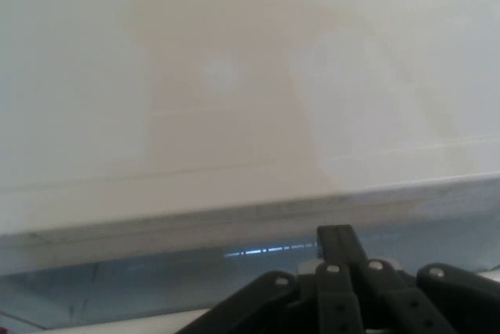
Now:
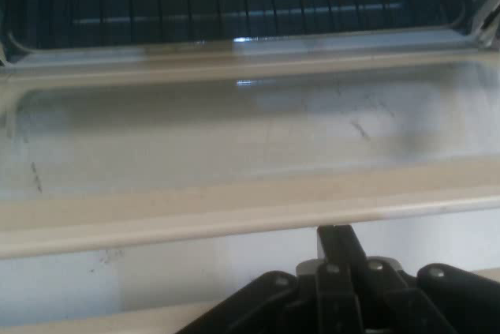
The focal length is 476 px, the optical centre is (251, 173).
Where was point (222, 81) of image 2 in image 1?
hidden
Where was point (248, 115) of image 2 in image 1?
out of view
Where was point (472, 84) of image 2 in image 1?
hidden
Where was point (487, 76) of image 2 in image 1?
hidden
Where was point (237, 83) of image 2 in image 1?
hidden
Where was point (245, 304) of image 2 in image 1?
on the gripper
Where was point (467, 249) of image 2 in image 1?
out of view
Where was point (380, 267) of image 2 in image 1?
on the gripper
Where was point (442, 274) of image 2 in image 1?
on the gripper
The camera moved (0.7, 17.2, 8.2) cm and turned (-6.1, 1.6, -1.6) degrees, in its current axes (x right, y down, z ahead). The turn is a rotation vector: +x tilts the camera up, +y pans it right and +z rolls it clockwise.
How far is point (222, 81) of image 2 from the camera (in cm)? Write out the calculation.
Same point in image 1: hidden, so can't triangulate
Depth ~ 43.1 cm
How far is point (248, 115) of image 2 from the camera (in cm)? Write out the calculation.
Same point in image 1: out of view, so can't triangulate
Depth ~ 42.0 cm
